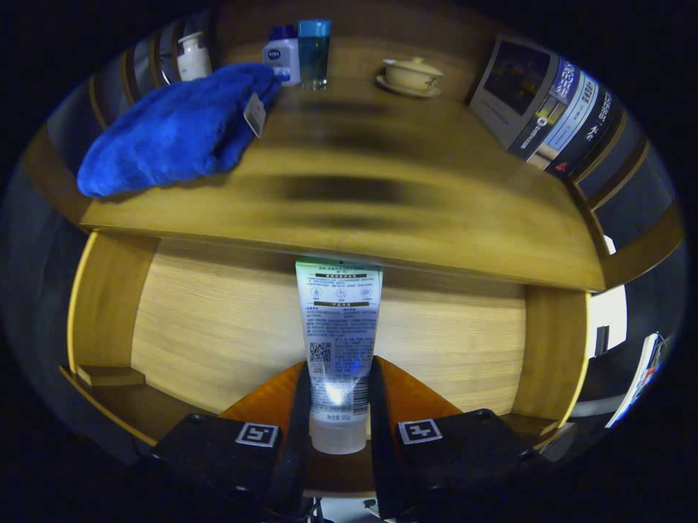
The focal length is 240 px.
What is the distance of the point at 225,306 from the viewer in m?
0.229

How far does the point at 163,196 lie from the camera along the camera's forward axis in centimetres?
13.8

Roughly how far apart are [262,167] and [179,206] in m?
0.069

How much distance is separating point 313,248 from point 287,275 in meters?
0.130

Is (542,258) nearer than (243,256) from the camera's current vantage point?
Yes

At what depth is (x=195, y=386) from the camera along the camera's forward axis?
0.621 ft

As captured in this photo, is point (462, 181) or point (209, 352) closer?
point (462, 181)

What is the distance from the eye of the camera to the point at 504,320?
24.5 cm

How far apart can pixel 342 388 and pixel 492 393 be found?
230mm

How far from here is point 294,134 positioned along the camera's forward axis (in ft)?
0.569

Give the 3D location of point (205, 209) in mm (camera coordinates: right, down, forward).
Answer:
(-96, -41, 136)

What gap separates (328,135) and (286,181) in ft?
0.229

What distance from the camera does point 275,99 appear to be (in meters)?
0.203

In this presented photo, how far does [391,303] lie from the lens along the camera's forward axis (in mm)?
241

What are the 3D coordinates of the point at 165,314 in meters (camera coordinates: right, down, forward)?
(-0.217, 0.069, 0.214)

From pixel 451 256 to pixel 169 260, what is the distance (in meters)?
0.304

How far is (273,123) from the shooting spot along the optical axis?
18.0 centimetres

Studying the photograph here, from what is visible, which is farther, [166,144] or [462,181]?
[462,181]

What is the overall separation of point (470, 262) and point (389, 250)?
54 millimetres

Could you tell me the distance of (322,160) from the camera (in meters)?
0.160

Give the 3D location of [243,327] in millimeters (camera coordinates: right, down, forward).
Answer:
(-110, 79, 223)

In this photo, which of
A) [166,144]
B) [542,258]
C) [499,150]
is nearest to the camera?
[166,144]

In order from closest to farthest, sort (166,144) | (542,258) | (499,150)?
(166,144), (542,258), (499,150)
